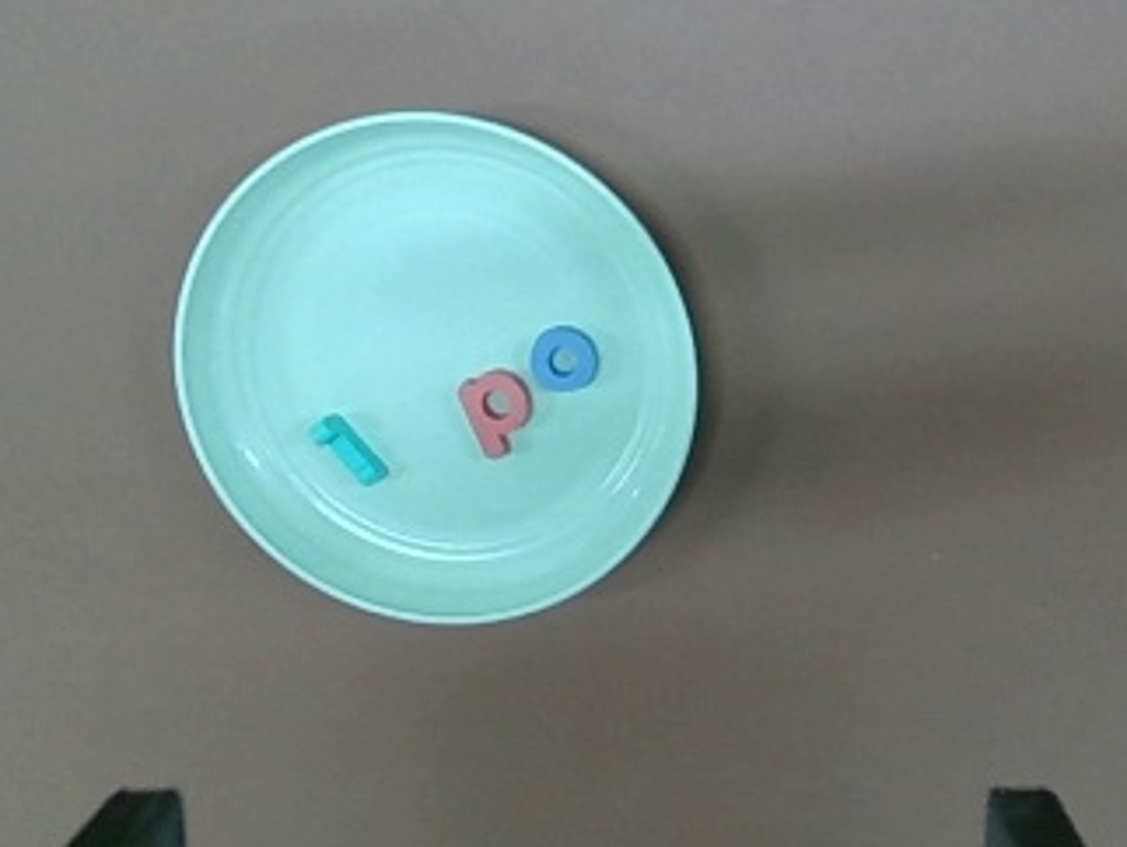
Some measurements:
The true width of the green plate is 0.198 m.
